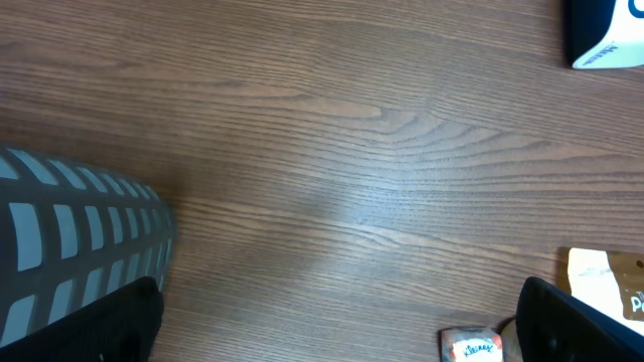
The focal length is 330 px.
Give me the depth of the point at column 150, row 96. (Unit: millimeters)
333 millimeters

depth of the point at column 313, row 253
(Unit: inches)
13.1 inches

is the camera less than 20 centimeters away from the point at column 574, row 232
no

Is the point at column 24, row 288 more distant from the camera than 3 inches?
yes

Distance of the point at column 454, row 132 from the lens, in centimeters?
34.5 centimeters

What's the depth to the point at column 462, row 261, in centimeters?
33.9 centimeters

